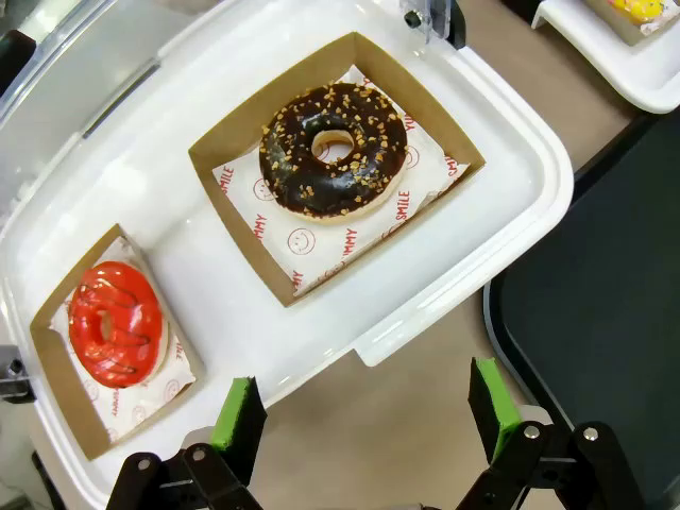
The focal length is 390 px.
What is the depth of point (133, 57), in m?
0.26
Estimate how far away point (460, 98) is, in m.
0.24
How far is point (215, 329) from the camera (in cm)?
25.0
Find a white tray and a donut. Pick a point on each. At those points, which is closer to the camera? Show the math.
White tray: at (129, 175), depth: about 28.0 cm
Donut: at (353, 114), depth: about 21.8 cm
Comparison: 21.8 < 28.0
Closer: donut
